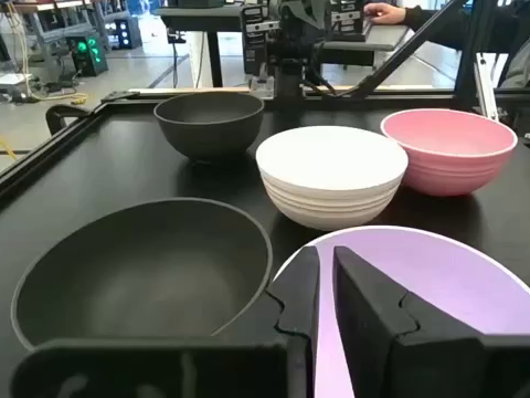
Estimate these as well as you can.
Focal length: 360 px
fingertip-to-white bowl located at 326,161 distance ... 32.8 cm
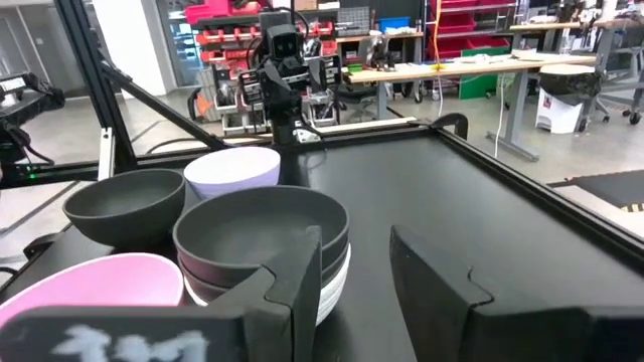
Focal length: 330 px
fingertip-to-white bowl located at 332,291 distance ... 17.0 cm
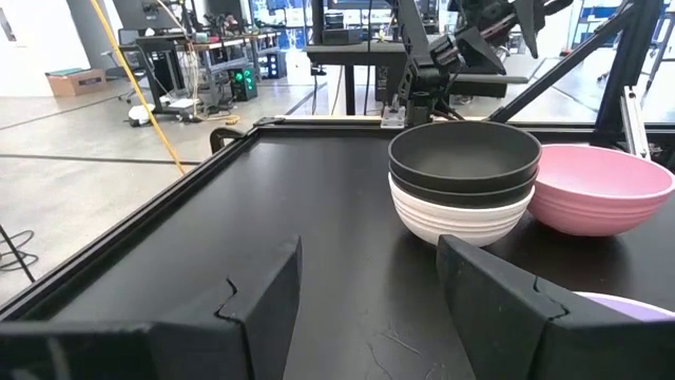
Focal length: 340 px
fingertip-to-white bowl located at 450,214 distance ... 21.6 cm
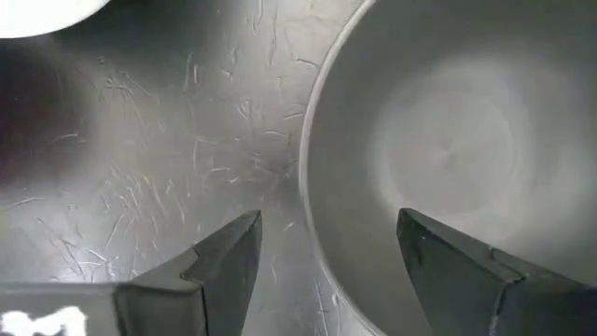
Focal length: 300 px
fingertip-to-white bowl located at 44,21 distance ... 13.3 cm
